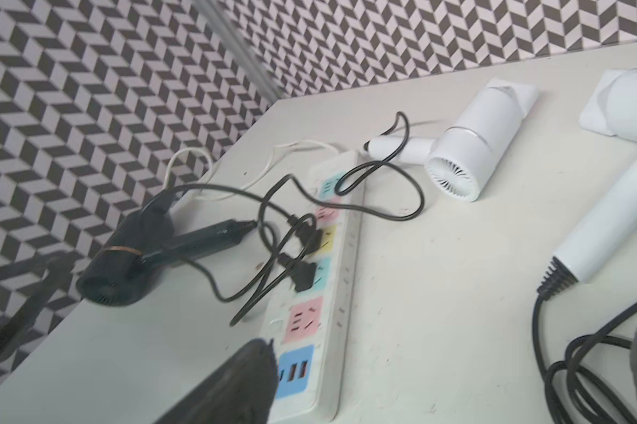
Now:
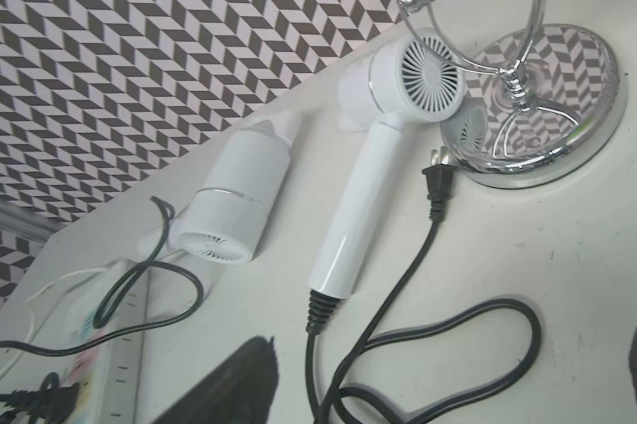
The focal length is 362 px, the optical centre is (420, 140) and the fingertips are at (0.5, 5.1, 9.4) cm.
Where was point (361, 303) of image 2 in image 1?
[591, 295]
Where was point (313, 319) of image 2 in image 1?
[547, 286]
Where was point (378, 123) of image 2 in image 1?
out of view
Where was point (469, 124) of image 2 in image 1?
out of view
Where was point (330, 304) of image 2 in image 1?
[565, 281]
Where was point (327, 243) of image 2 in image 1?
[586, 229]
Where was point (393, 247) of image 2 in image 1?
[632, 261]
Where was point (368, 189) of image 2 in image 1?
out of view
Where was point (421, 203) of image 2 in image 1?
out of view
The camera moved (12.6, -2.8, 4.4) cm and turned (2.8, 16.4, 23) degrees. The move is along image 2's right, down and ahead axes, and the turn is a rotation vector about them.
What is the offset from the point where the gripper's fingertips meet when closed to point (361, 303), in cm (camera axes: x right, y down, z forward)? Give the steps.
Same point in image 1: (591, 295)
Lens distortion: small
With the camera's turn undone = (591, 295) rotated by (-2.8, -16.4, -23) degrees = (525, 245)
Disparity in x = 525 - 361 = 164 px
Pixels from centre = 525 - 420 = 105 px
Depth = (focal length * move right - pixels from centre * move ahead) / disparity = (362 * 12.6 - 105 * 4.4) / 164 = (4561.2 - 462) / 164 = 4099.2 / 164 = 25.0 cm
Right of the camera: about -4.2 cm
Down from the camera: about 10.5 cm
From the fingertips = (right, down, depth) - fingertips = (-4.2, 10.5, 25.0) - (0.5, 5.1, 9.4) = (-4.7, 5.4, 15.6) cm
If I closed now, would that point be between the fingertips? no
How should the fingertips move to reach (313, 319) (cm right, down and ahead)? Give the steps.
Same point in image 1: (547, 286)
Lens distortion: small
With the camera's turn undone = (547, 286) rotated by (-2.8, -16.4, -23) degrees = (489, 256)
Disparity in x = 489 - 313 = 176 px
Pixels from centre = 489 - 420 = 69 px
Depth = (focal length * move right - pixels from centre * move ahead) / disparity = (362 * 12.6 - 69 * 4.4) / 176 = (4561.2 - 303.6) / 176 = 4257.6 / 176 = 24.2 cm
Right of the camera: about -7.2 cm
Down from the camera: about 11.2 cm
From the fingertips = (right, down, depth) - fingertips = (-7.2, 11.2, 24.2) - (0.5, 5.1, 9.4) = (-7.7, 6.1, 14.8) cm
If I closed now, would that point be between the fingertips? no
